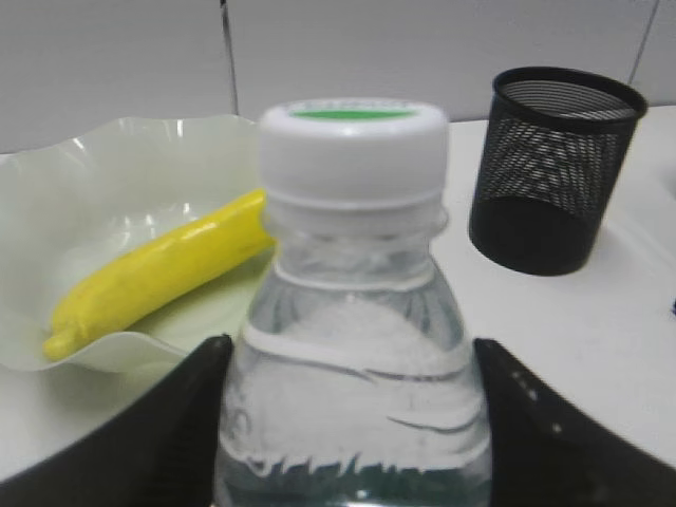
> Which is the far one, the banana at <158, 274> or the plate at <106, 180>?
plate
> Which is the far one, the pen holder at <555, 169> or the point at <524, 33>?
point at <524, 33>
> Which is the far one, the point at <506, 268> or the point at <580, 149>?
point at <506, 268>
